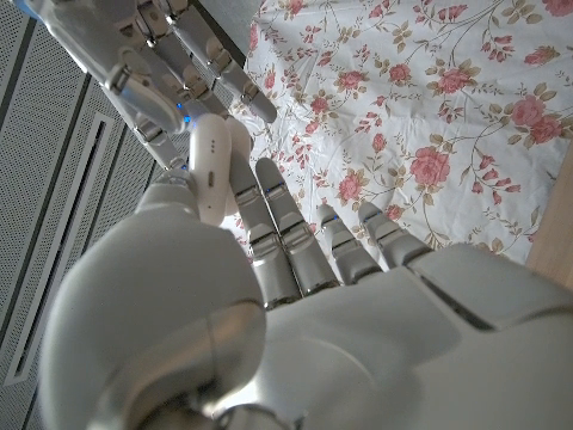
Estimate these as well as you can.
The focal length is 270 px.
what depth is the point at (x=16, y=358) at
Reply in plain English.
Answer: Roughly 46.3 inches.
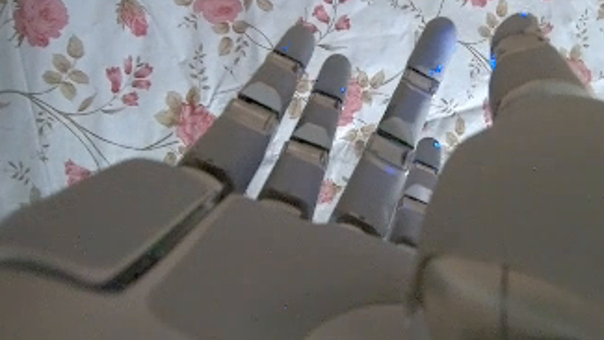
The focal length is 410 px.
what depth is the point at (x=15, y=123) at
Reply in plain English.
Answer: Roughly 23.5 inches.
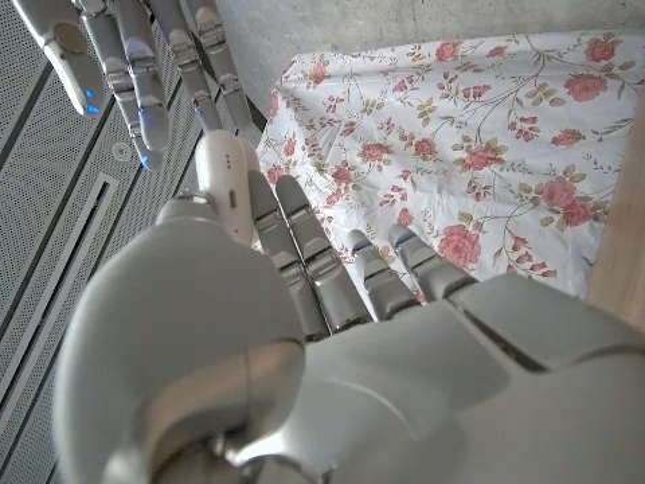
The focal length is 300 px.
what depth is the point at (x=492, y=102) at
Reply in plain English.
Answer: Roughly 27.0 inches.
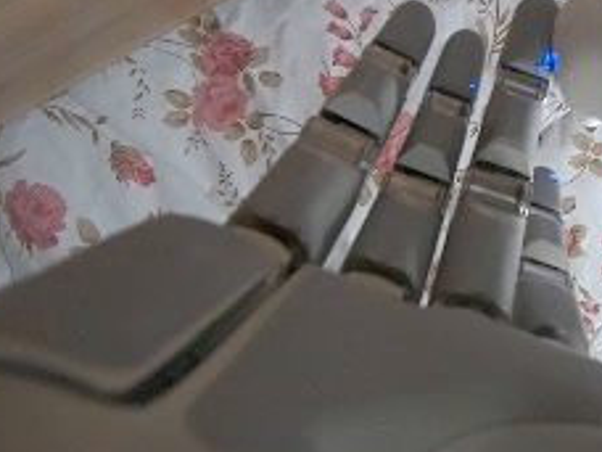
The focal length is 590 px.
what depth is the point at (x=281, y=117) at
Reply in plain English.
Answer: Roughly 25.7 inches.
